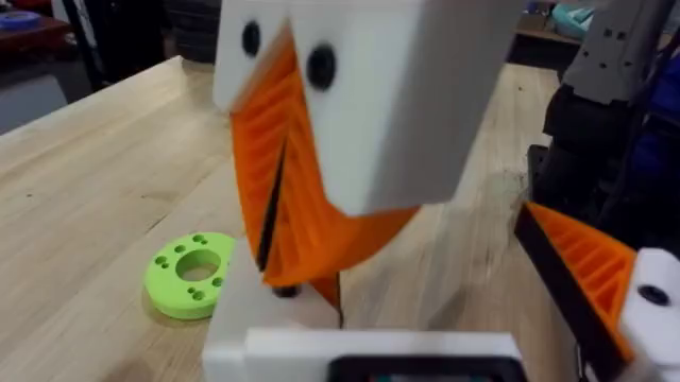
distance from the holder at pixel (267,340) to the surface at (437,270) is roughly 0.318 meters
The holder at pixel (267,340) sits 0.086 meters from the camera.
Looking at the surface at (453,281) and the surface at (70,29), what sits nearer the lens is the surface at (453,281).
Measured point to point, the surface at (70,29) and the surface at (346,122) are 1.649 meters apart.
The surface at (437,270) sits 0.380 meters from the camera.
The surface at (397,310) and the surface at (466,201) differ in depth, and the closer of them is the surface at (397,310).
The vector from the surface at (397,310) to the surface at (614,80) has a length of 0.283 meters.
